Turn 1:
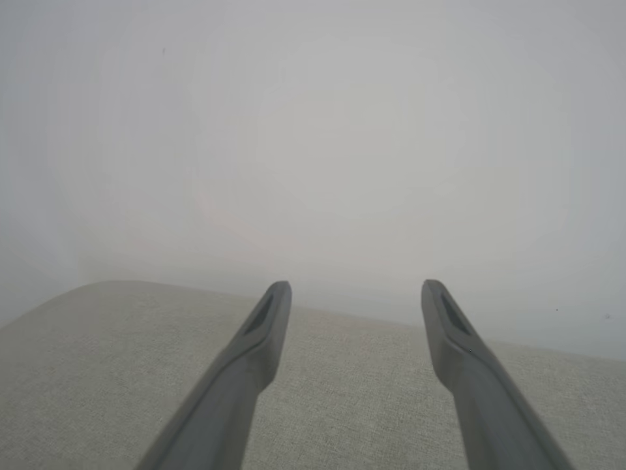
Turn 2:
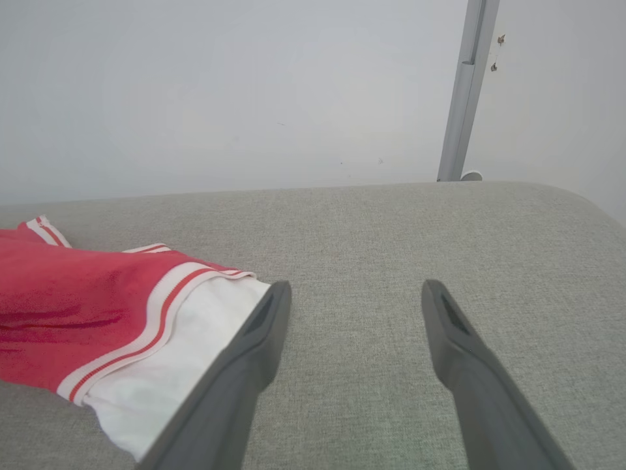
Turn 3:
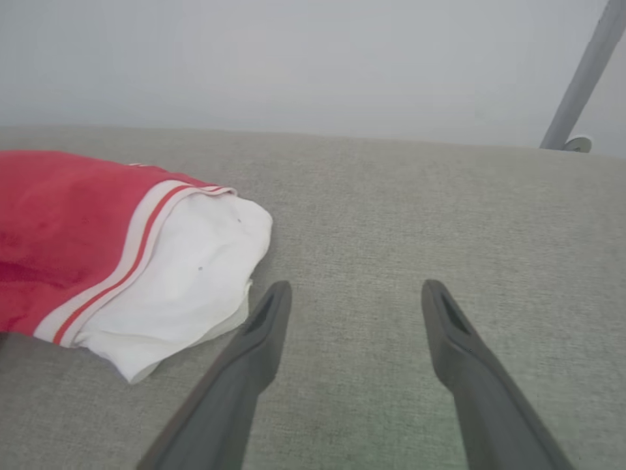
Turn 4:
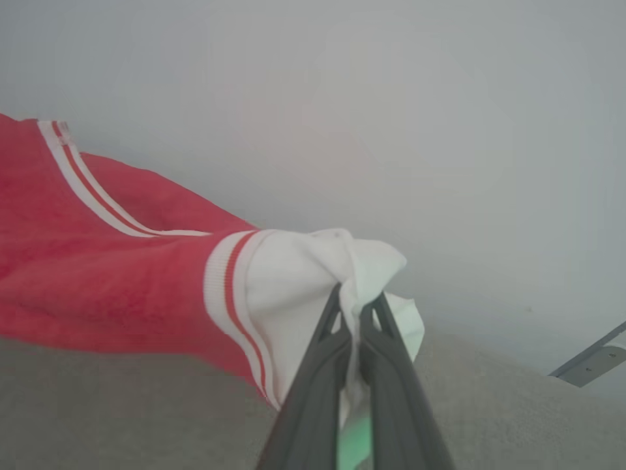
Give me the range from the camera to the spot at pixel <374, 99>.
~326 mm
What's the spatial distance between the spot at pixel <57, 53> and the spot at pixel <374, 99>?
~412 mm
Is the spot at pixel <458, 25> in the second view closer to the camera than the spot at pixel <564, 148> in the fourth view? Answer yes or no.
no
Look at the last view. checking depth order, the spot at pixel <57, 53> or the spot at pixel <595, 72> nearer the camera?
the spot at pixel <595, 72>
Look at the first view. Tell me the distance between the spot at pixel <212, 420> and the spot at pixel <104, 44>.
~662 mm
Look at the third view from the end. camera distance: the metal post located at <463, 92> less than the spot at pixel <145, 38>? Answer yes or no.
no
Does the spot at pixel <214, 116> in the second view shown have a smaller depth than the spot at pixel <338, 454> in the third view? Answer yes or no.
no
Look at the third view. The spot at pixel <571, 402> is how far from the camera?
~146 mm
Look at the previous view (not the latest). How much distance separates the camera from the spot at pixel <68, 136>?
~362 mm
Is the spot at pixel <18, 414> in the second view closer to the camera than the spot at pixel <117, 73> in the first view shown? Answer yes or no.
yes
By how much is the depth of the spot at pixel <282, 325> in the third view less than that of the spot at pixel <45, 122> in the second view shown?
386 mm
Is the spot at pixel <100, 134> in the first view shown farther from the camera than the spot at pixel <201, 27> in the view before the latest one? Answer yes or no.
yes
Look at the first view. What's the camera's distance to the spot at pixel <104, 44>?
~545 mm
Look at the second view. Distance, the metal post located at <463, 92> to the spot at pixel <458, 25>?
~118 mm
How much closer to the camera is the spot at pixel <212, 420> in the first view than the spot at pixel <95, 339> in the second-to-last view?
102 mm
